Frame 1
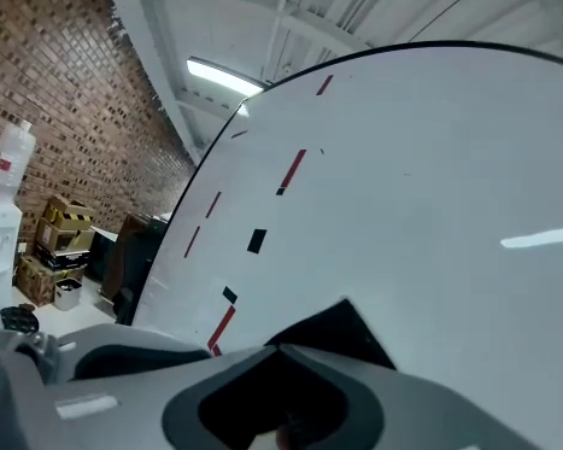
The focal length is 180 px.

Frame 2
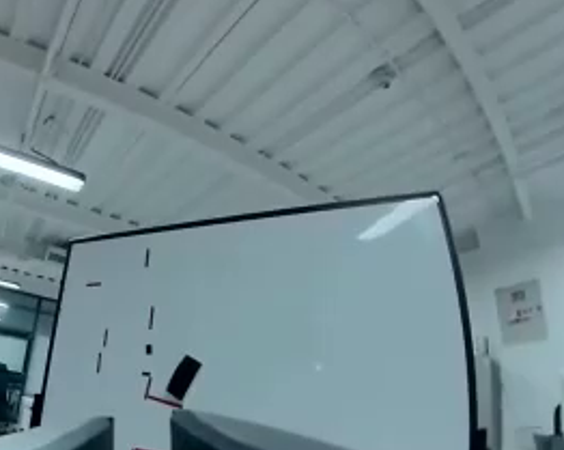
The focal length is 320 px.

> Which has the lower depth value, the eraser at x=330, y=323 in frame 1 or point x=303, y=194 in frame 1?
The eraser at x=330, y=323 in frame 1.
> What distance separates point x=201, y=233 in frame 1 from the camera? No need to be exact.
Around 30cm.
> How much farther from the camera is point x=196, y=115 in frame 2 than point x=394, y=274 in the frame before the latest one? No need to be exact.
208cm.
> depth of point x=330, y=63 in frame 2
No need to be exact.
Around 198cm.
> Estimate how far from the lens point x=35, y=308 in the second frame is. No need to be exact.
Around 326cm.
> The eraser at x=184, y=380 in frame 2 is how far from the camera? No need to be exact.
Around 77cm.
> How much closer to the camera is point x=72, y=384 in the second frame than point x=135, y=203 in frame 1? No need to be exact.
179cm.
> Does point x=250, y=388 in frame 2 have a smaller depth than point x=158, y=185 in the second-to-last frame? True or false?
True.
